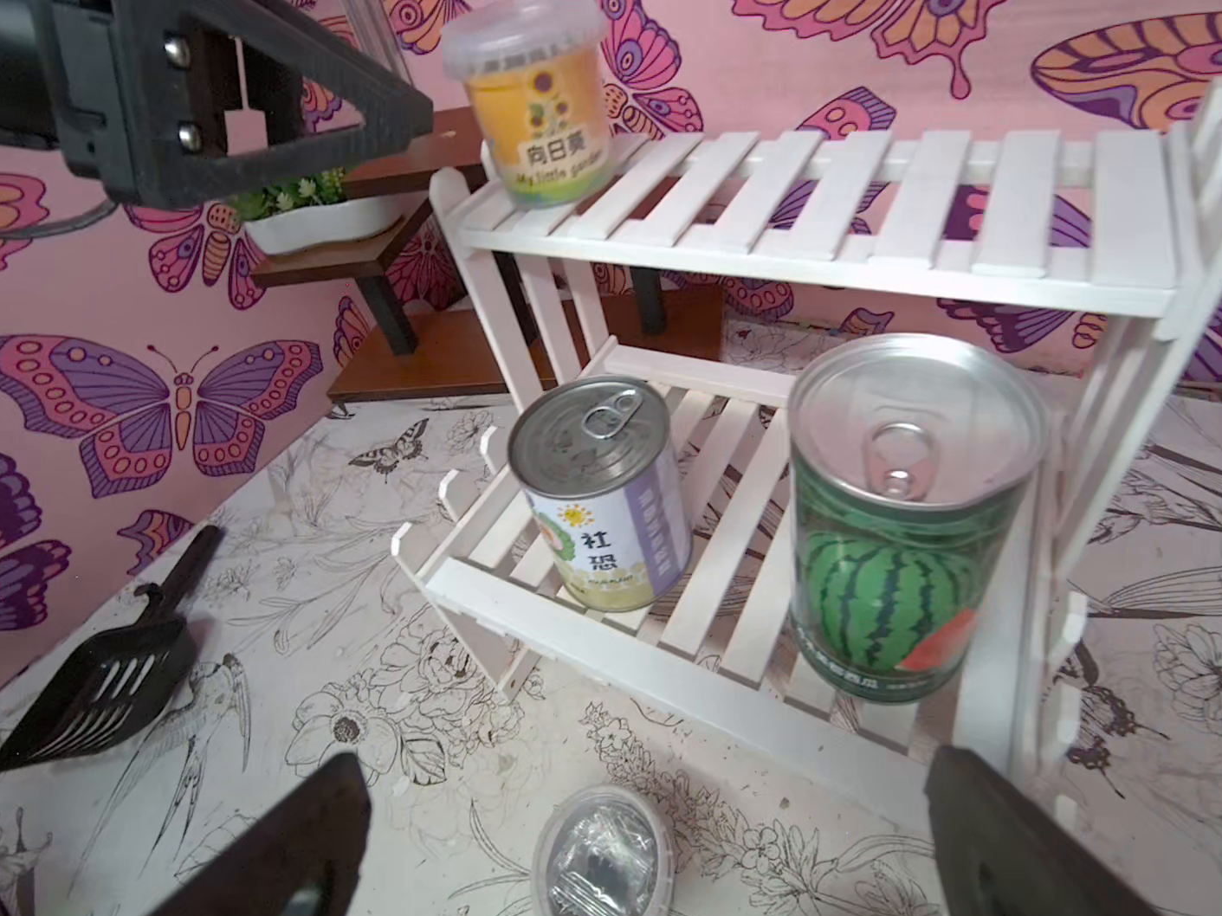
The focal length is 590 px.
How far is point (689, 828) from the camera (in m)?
0.341
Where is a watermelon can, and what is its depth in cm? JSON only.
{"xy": [903, 521], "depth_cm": 16.6}
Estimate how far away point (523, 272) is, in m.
0.338
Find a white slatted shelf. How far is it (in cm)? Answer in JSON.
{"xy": [823, 205], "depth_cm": 22.5}
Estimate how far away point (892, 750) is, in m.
0.230
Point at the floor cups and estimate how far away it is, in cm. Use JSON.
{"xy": [602, 872], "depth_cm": 28.3}
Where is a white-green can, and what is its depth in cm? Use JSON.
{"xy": [598, 493], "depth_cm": 23.7}
